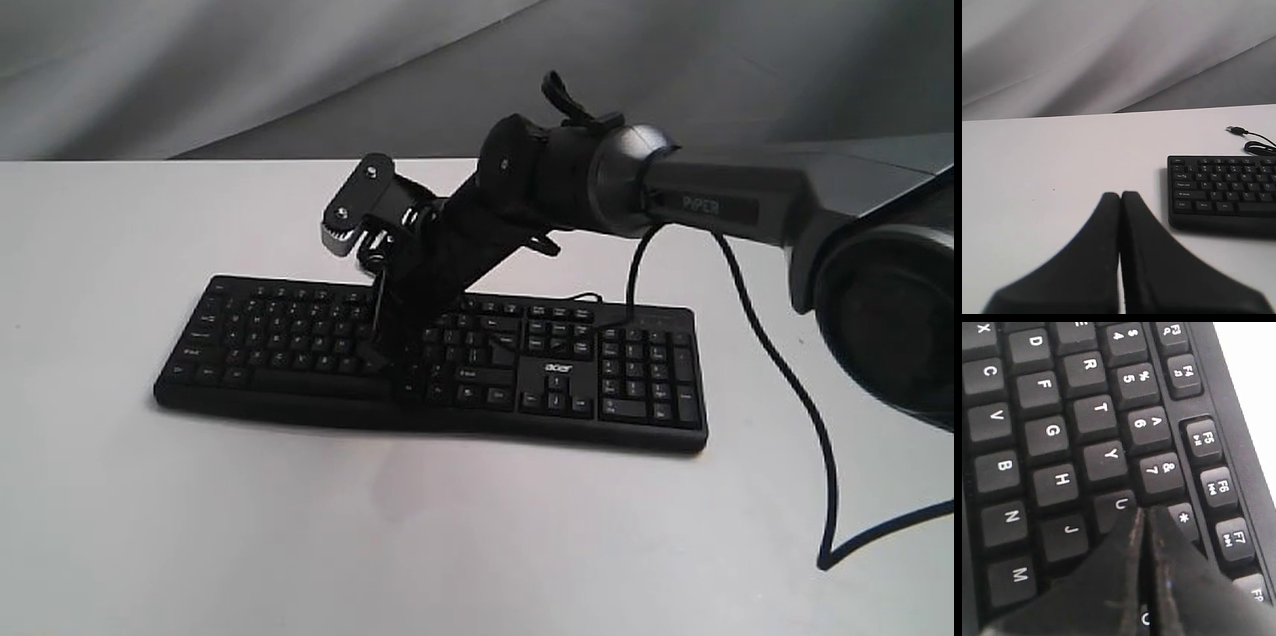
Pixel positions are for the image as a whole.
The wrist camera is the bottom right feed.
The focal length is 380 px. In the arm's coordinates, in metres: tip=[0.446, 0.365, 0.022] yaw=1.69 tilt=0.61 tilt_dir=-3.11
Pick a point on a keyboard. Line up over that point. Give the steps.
Keyboard: at (1047, 430)
Spot straight below the gripper: (1141, 553)
Gap right in the image ≈ -0.036 m
Gap up in the image ≈ 0.044 m
Image right, in the arm's axes = (cos(yaw), sin(yaw)) = (cos(1.69), sin(1.69)) = (-0.119, 0.993)
Image up, in the arm's axes = (-sin(yaw), cos(yaw)) = (-0.993, -0.119)
Move = gap right * image right + gap up * image up = -0.036 * (-0.119, 0.993) + 0.044 * (-0.993, -0.119) = (-0.039, -0.041) m
Target = tip + move = (0.446, 0.365) + (-0.039, -0.041) = (0.407, 0.324) m
Length of the move = sqrt((-0.039)^2 + (-0.041)^2) = 0.057 m
Lined up to begin with (within 0.02 m)? 0.057 >= 0.02, so no
